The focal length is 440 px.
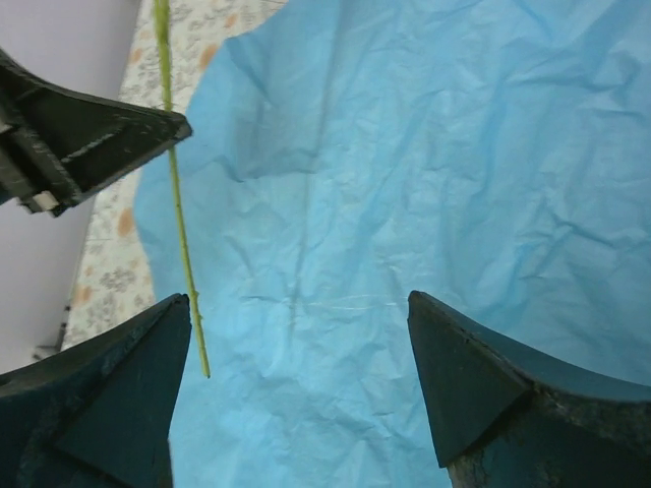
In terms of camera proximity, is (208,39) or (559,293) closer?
(559,293)

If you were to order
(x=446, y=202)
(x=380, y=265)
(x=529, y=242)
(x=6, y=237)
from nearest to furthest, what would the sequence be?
(x=529, y=242)
(x=446, y=202)
(x=380, y=265)
(x=6, y=237)

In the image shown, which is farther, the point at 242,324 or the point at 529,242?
the point at 242,324

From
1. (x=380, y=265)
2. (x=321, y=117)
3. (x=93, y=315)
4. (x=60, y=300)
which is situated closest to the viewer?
(x=380, y=265)

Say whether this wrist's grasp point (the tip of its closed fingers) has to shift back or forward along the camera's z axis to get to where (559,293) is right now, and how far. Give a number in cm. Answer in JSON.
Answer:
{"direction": "forward", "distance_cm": 11.5}

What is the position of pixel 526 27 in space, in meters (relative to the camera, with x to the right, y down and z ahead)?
(0.144, -0.156, 0.324)

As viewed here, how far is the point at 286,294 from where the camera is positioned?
0.415 m

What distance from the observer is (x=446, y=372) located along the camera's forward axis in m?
0.114

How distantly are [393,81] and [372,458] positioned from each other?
0.305 m

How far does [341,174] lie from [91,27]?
67.7cm

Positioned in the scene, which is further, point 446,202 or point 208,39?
point 208,39

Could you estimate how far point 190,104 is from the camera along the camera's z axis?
0.546m

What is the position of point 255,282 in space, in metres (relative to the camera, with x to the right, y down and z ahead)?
(-0.071, 0.039, 0.441)

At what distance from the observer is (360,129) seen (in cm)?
39.6

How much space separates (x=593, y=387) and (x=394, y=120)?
331mm

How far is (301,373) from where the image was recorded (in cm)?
38.5

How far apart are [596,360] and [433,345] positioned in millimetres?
167

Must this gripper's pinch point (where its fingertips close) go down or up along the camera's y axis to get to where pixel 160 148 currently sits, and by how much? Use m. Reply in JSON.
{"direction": "up", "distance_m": 0.080}

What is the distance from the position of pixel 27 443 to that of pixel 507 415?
0.078 metres

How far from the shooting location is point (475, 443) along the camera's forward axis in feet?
0.312

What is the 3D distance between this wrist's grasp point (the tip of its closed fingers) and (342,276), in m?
0.233

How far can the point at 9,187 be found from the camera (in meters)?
0.222

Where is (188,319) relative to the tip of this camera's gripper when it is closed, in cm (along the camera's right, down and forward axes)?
(-3.7, 0.5, -0.5)

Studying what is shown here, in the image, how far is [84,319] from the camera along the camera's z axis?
65.6 cm

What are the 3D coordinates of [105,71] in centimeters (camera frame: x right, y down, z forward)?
(-41.9, -32.8, 81.2)

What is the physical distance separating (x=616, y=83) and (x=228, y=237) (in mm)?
358

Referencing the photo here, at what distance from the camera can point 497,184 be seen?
1.016 ft
